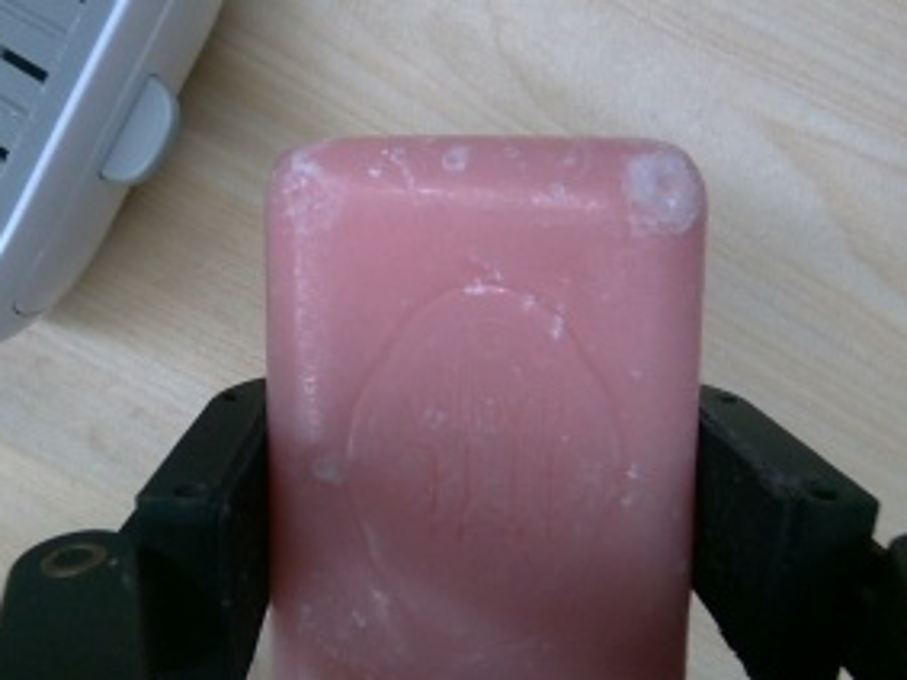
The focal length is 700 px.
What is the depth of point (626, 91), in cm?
15.9
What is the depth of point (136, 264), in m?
0.171
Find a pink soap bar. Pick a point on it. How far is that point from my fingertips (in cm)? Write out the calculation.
Where the fingertips would meet: at (467, 425), depth ≈ 11.2 cm
Pink soap bar: at (485, 261), depth ≈ 7.7 cm
Forward = object depth - fingertip depth = 7.7 - 11.2 = -3.5 cm
Right of the fingertips ≈ -0.1 cm
Down from the fingertips ≈ -2.0 cm
Straight-line distance = √(forward² + right² + down²) = √((-3.5)² + (-0.1)² + (-2.0)²) = 4.0 cm
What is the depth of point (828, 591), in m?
0.070
